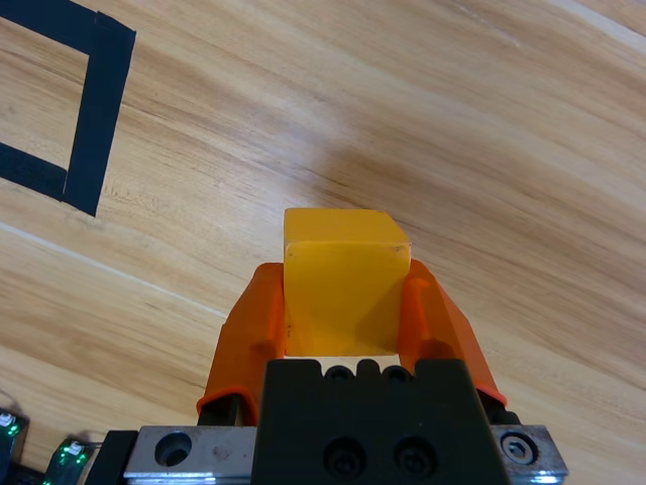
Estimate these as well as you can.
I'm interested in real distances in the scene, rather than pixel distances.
(1) What's the straight distance from pixel (87, 15) over to pixel (191, 378)? No need to be exact.
Solution: 21 centimetres
(2) What's the distance to pixel (541, 313) from the camera position? No need to be exact.
Solution: 23 centimetres
(3) What's the distance to pixel (66, 403) from the camera position? No need to be exact.
Solution: 28 centimetres
(4) What's the distance from my viewpoint to pixel (17, 54)? No need to be exact.
Solution: 20 centimetres
(5) Tell me how far into the scene pixel (110, 377) sits, measured from the camera. No need to be exact.
Solution: 27 centimetres
